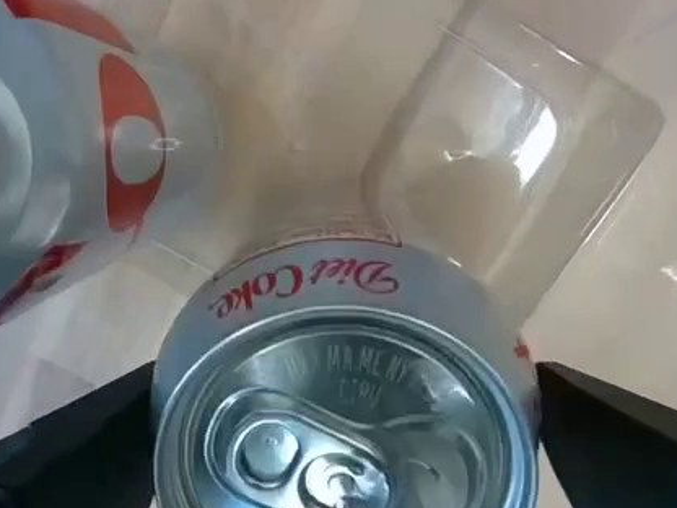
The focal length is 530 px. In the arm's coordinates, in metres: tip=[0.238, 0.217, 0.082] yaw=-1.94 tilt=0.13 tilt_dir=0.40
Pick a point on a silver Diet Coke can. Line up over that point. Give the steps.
Silver Diet Coke can: at (344, 433)
Going straight down, the gripper lands at: (357, 383)
Offset right in the image ≈ -0.002 m
Offset up in the image ≈ 0.007 m (measured in the arm's xy plane; from this camera angle, the point appears below the landing spot)
Image right, in the arm's axes = (cos(yaw), sin(yaw)) = (cos(-1.94), sin(-1.94)) = (-0.361, -0.933)
Image up, in the arm's axes = (-sin(yaw), cos(yaw)) = (0.933, -0.361)
Move = offset right · image right + offset up · image up = -0.002 · (-0.361, -0.933) + 0.007 · (0.933, -0.361) = (0.007, -0.001) m
Target = tip + move = (0.238, 0.217) + (0.007, -0.001) = (0.245, 0.216) m
Distance to move = √(0.007² + (-0.001)²) = 0.007 m
Lined up already (within 0.02 m)? 0.007 < 0.02, so yes
